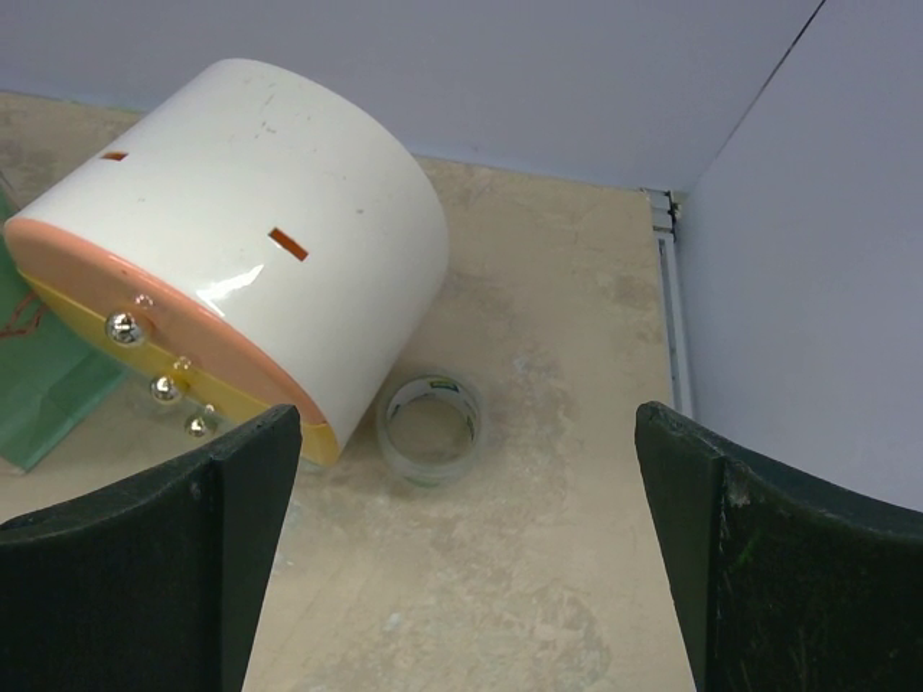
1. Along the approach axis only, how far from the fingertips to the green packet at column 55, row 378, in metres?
About 0.176 m along the axis.
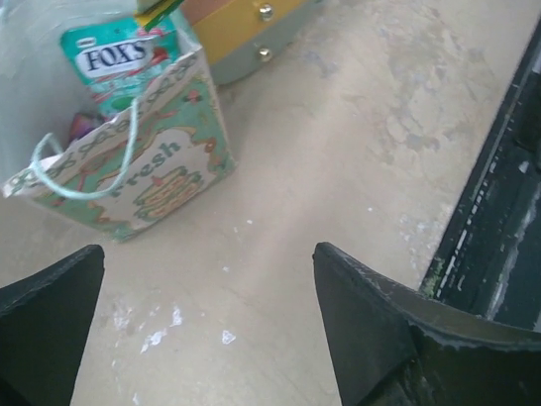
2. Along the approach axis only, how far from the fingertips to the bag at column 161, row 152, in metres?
About 0.203 m along the axis.
